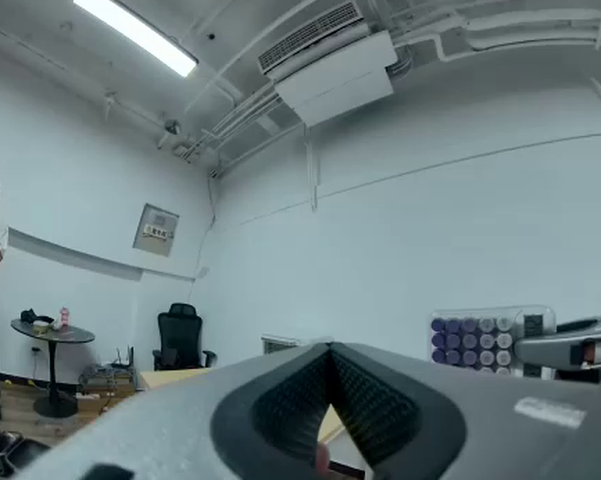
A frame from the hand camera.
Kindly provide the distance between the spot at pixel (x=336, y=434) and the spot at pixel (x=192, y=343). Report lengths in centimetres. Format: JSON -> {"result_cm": 221}
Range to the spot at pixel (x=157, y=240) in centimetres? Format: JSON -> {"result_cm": 230}
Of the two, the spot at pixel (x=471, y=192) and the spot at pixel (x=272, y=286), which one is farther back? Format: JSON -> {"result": "spot at pixel (x=272, y=286)"}
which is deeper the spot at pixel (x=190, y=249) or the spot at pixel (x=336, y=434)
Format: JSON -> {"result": "spot at pixel (x=190, y=249)"}
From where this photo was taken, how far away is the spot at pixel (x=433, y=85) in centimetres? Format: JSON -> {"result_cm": 138}
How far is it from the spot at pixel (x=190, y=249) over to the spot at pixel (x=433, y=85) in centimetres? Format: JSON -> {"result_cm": 321}
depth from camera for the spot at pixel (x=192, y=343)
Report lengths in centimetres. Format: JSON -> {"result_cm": 218}
